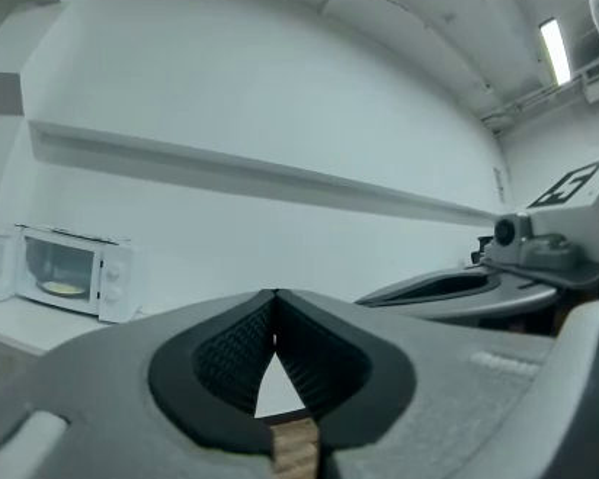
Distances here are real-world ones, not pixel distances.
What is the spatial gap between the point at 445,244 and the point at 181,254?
2.25m

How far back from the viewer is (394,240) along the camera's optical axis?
1.65 m

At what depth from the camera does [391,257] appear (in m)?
1.62

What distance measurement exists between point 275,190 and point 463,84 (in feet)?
10.14

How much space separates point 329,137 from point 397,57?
1676 millimetres

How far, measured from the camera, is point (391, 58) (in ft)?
5.58

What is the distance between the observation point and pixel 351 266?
144.2 centimetres

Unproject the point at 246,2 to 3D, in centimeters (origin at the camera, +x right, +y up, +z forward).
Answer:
(-35.9, 169.1, 96.6)

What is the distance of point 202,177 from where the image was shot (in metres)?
1.03

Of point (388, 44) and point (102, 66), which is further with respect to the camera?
point (388, 44)

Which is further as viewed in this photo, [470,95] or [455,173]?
[470,95]

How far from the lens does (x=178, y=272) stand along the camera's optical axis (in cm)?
97.3

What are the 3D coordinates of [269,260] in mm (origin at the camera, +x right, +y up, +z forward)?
(-158, -115, 1188)

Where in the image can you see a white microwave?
[76,269]

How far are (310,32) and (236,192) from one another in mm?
1421

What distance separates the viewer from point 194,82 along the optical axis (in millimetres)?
847

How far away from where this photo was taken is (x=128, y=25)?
0.63m

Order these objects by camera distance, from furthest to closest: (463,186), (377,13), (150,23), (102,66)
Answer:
(463,186), (377,13), (150,23), (102,66)
